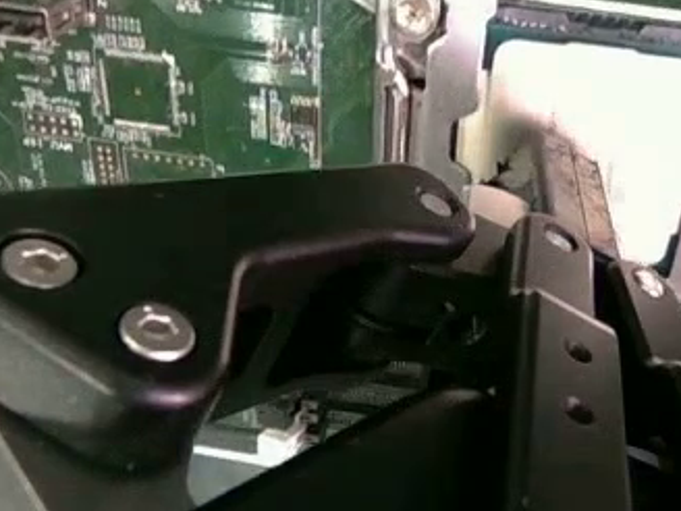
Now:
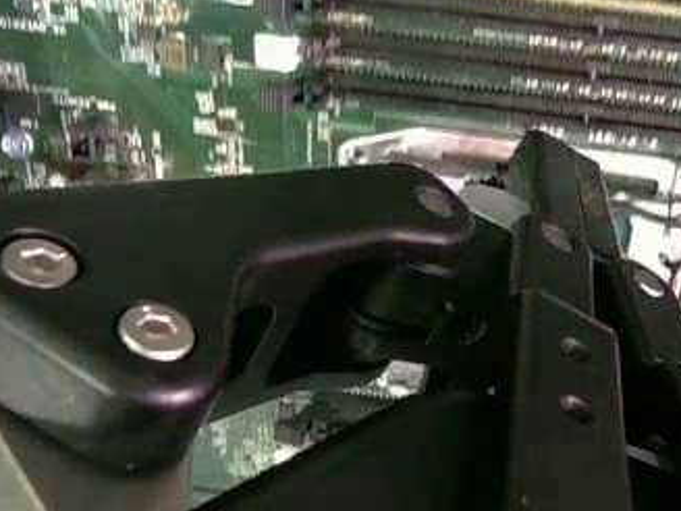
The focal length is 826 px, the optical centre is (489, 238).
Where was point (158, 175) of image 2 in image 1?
[101, 1]
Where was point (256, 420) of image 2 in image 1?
hidden
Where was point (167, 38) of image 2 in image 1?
out of view
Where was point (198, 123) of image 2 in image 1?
out of view
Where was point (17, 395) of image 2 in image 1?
on the gripper
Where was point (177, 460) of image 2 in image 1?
on the gripper
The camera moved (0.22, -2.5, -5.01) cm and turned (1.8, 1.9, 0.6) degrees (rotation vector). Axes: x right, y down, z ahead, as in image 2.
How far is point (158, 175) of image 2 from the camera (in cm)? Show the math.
Match in image 1: (101, 1)
Lens distortion: small
Corrected for the turn = (101, 1) rotated by (-1.8, -1.9, -0.6) degrees = (68, 29)
Disparity in y = 29 - 175 = -146 px
Pixels from centre = 29 - 238 = -209 px
Depth = (focal length * move down - pixels from centre * move ahead) / disparity = (826 * (-2.5) - (-209) * (-5.01)) / (-146) = (-2065 - 1047.09) / (-146) = -3112.09 / (-146) = 21.3 cm
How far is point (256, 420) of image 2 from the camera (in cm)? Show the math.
Match in image 1: hidden, so can't triangulate
Estimated depth ≈ 24.6 cm
